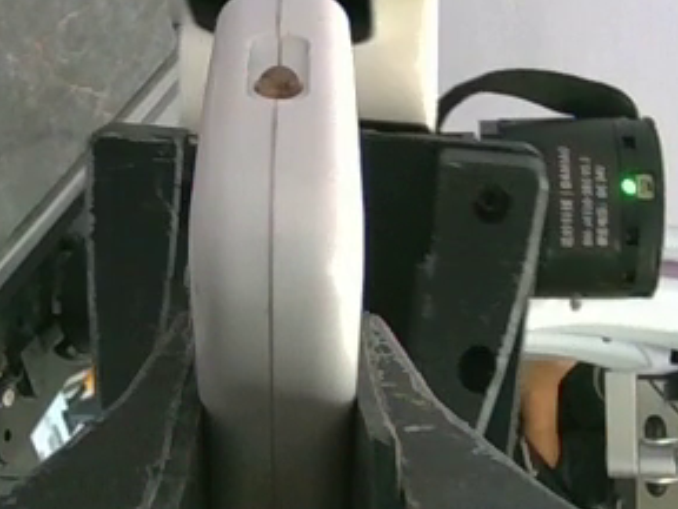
- Tell me the distance from the camera to the point at column 151, row 399. Give it in mm. A rough figure will do.
- 108 mm
- Tell me the distance from the camera to the point at column 596, row 206. Give it in mm. A rough figure will do.
- 295 mm
- Tell me the distance from the camera to the point at column 111, row 38. Give it in mm. A rough figure will do.
- 629 mm
